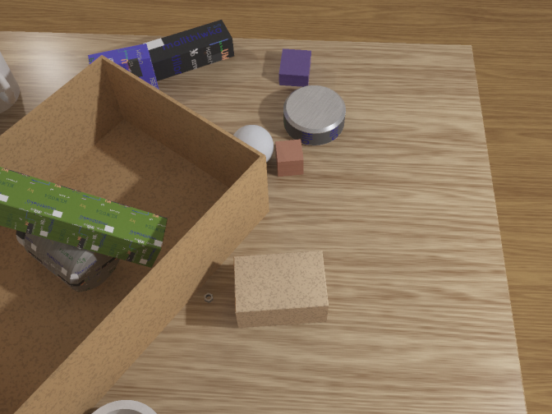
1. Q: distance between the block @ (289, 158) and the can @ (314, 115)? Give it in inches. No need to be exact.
3 in.
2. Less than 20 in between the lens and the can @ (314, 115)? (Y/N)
N.
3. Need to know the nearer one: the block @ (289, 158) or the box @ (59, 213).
The box.
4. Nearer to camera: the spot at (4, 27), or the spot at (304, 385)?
The spot at (304, 385).
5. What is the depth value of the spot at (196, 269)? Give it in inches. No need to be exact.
27 in.
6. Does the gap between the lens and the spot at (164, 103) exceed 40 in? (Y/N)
N.
